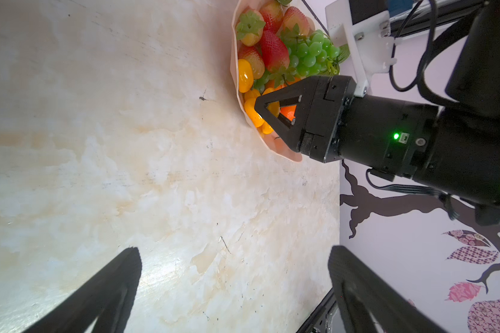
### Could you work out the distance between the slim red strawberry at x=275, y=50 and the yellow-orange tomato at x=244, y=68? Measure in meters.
0.057

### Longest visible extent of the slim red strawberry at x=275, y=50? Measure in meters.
0.052

